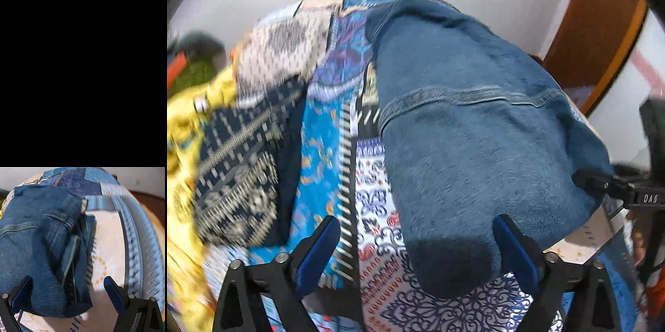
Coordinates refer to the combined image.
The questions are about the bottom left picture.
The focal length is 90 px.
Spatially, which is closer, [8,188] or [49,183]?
[49,183]

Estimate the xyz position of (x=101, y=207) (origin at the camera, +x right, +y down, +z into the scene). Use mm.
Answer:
(58, -118, 231)

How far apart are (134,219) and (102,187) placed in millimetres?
269

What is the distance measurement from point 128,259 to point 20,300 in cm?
16.0

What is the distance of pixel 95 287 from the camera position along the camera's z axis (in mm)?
131

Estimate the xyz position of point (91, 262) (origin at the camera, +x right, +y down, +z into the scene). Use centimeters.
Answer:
(1.6, 2.3, 15.5)

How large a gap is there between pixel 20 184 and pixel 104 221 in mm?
684

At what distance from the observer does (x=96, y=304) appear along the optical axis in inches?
4.54

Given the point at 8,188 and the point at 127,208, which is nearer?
the point at 127,208

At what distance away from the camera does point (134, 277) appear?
0.12m

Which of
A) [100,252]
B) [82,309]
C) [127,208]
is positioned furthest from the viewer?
[127,208]

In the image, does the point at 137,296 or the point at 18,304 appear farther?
the point at 137,296

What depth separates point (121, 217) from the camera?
0.19m

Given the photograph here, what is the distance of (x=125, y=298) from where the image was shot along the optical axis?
66 mm

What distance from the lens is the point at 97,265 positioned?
150 millimetres

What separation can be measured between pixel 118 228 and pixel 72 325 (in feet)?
0.64

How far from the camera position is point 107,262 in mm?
146

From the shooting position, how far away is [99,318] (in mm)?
102

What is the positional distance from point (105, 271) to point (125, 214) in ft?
0.50

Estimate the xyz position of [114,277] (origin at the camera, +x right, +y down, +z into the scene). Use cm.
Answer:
(5.1, 4.3, 13.1)

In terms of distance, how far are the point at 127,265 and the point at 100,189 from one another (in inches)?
13.90

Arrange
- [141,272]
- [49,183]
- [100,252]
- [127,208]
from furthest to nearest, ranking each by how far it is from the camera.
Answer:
1. [49,183]
2. [127,208]
3. [100,252]
4. [141,272]

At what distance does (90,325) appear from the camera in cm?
9.8
